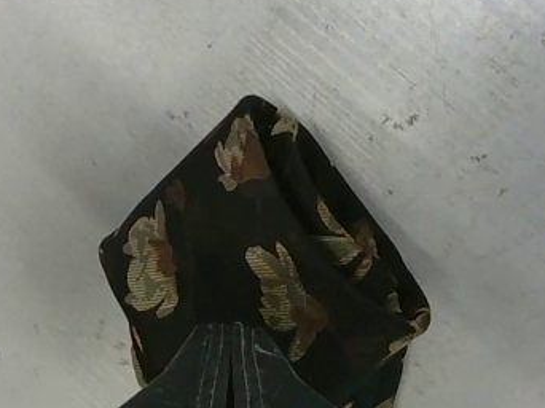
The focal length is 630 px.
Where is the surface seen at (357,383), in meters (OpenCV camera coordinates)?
(0.023, 0.048, 0.168)

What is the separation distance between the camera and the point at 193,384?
9.7cm

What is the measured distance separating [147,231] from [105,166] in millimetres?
64

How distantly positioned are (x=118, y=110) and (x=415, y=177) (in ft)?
0.36

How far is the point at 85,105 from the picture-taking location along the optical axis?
0.786 ft

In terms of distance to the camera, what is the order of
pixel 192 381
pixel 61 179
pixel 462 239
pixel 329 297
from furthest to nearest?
1. pixel 61 179
2. pixel 462 239
3. pixel 329 297
4. pixel 192 381

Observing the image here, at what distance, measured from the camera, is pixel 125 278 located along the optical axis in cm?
19.2

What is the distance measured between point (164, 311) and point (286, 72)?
8.7cm

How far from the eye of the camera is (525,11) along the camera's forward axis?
181mm

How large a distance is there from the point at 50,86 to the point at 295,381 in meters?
0.19

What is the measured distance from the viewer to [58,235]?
25.9cm

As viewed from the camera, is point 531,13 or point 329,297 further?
point 531,13

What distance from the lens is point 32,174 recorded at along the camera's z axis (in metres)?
0.26

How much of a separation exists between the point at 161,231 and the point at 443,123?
9.2 cm

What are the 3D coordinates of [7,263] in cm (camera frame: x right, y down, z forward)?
(-11.9, 2.7, 27.3)

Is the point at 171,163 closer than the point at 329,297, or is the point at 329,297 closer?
the point at 329,297

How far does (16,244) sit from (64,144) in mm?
55

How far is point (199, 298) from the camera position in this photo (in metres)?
0.18

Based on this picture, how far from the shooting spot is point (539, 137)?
187 mm

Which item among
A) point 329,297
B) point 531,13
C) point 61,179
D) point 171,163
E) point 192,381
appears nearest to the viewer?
point 192,381

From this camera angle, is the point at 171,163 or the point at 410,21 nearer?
the point at 410,21

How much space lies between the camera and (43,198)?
0.26m

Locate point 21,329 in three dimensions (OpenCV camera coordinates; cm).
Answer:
(-11.5, 5.7, 27.9)
